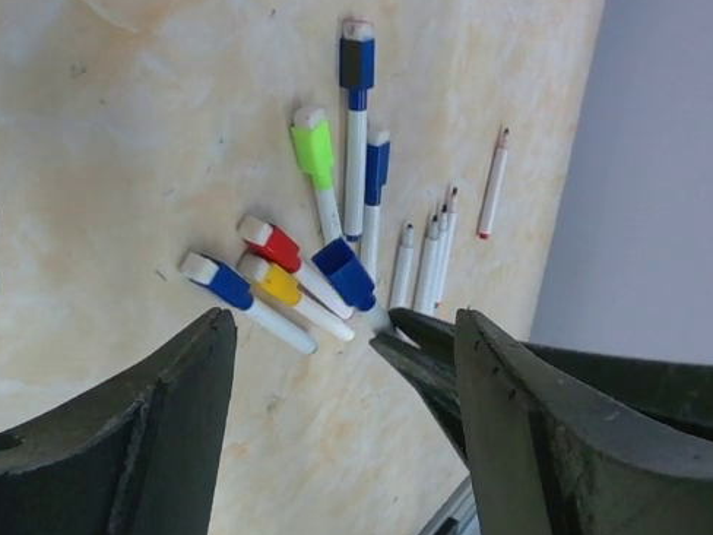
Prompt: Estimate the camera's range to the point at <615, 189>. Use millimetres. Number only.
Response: 701

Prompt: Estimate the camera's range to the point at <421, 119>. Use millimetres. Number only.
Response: 367

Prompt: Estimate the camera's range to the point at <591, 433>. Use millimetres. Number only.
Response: 77

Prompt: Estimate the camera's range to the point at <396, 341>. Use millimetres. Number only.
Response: 243

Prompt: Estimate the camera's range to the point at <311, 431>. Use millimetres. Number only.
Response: 375

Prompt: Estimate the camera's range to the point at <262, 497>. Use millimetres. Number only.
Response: 352

